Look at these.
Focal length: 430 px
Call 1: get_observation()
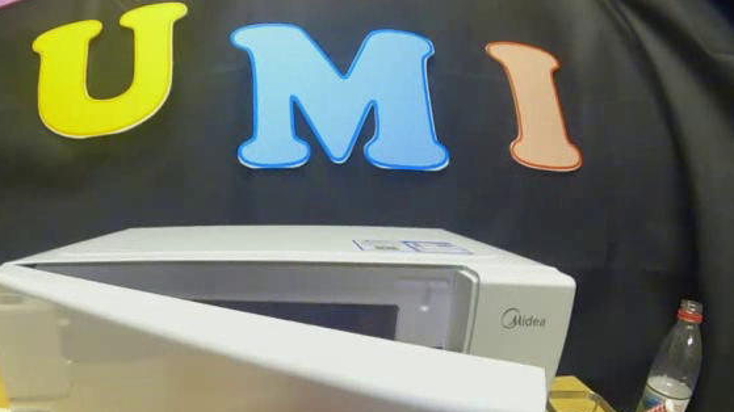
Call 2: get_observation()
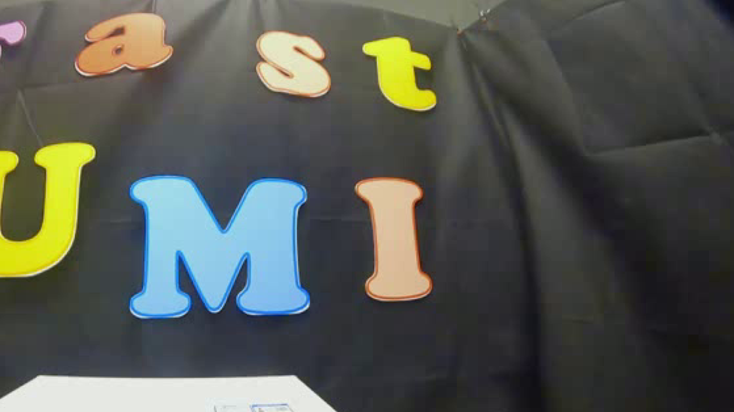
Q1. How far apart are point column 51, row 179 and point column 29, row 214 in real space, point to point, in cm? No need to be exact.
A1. 9 cm

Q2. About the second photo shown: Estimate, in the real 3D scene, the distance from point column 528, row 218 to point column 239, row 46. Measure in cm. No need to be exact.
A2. 78 cm

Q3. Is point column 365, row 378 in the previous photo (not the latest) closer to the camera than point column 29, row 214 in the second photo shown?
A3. yes

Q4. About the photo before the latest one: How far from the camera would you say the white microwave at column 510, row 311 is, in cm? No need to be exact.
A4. 23 cm

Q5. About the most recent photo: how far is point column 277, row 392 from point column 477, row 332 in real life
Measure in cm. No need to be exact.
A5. 55 cm

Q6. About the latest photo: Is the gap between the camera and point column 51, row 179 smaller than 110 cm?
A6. yes

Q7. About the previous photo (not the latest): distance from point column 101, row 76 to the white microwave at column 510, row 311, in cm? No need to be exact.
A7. 75 cm

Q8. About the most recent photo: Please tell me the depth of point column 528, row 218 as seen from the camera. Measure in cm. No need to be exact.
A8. 93 cm

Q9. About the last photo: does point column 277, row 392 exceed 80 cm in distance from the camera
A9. no

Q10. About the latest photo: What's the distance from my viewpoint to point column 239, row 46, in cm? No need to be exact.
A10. 96 cm

